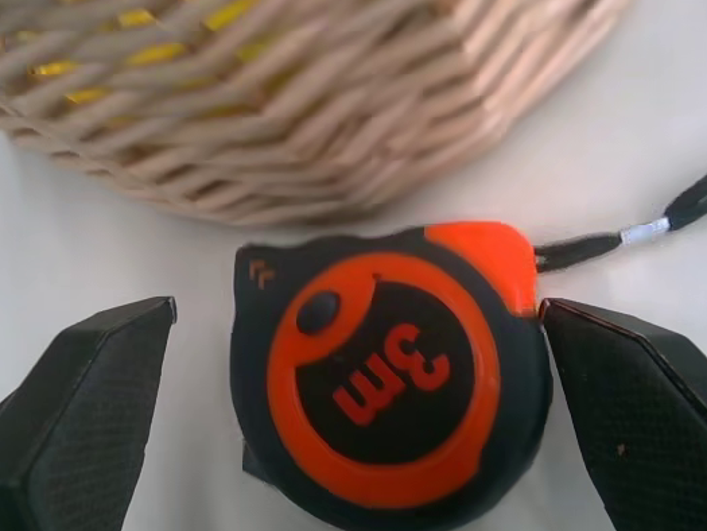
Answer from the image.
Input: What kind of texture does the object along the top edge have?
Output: A woven, wicker-like texture
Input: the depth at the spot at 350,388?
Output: I'd estimate 9.4 cm.
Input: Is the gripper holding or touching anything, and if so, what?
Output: Possibly touching the tape measure on one side
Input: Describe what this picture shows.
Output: A black and orange tape measure with a black wrist strap lies on a white surface between two dark gripper fingers, with a woven basket above it.
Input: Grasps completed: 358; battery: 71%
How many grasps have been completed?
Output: 358 grasps
